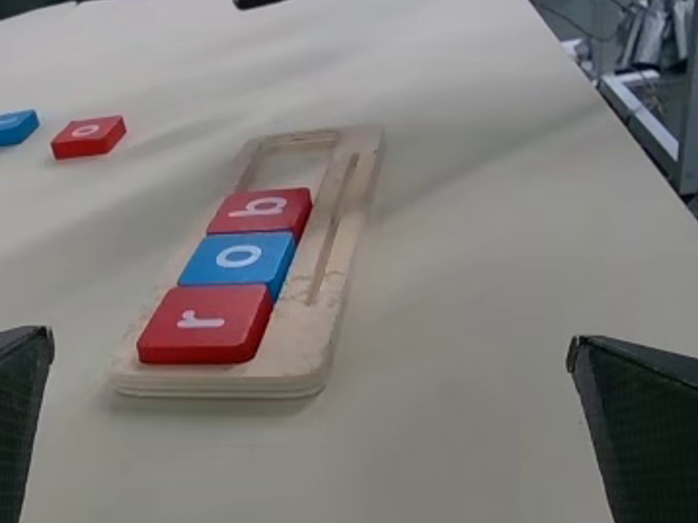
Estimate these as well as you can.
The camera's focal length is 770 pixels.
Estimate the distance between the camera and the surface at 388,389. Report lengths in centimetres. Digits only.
18.8
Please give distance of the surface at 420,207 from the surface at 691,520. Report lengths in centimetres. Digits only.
19.6
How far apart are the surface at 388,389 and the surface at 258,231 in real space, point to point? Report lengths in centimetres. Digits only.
7.9
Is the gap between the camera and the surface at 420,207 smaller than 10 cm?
Nope
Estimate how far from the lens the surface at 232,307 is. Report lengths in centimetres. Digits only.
20.3
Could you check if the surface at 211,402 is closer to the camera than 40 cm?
Yep
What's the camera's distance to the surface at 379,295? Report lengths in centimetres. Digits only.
22.7
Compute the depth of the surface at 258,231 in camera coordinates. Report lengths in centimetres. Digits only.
24.3
